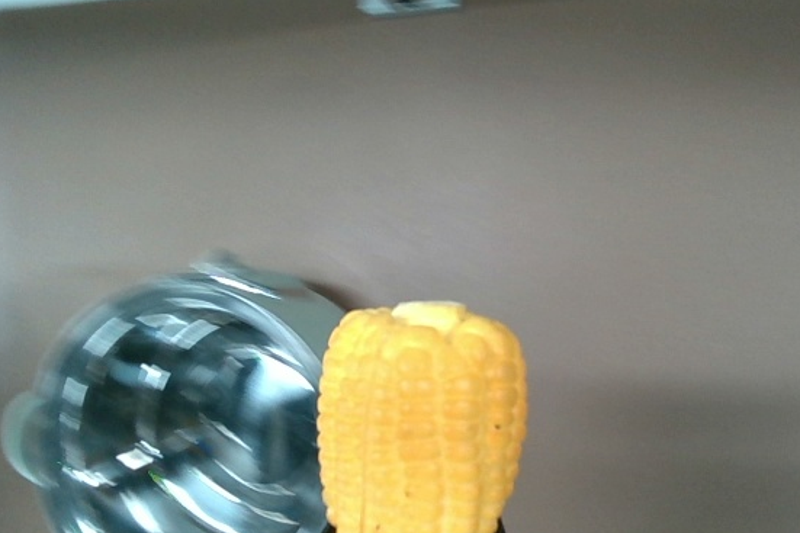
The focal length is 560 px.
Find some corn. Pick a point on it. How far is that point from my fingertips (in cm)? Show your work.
Where the fingertips would meet: at (422, 526), depth ~ 16.4 cm
Corn: at (421, 421), depth ~ 11.2 cm
Ahead = object depth - fingertip depth = 11.2 - 16.4 = -5.2 cm
Right of the fingertips ~ 0.3 cm
Down from the fingertips ~ -4.0 cm
Total distance = sqrt(ahead**2 + right**2 + down**2) = sqrt((-5.2)**2 + 0.3**2 + (-4.0)**2) = 6.6 cm
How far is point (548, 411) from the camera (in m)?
0.472
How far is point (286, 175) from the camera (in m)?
0.509
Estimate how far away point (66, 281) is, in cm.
55.7
